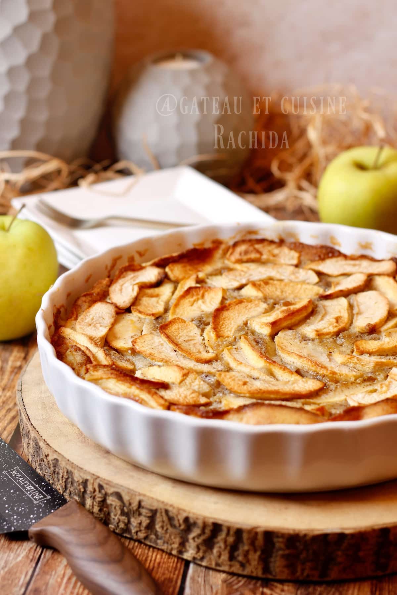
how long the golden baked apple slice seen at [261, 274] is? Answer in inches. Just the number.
2.7
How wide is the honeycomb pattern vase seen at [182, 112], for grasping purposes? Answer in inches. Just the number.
4.7
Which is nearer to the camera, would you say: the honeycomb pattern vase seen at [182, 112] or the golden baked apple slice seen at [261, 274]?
golden baked apple slice
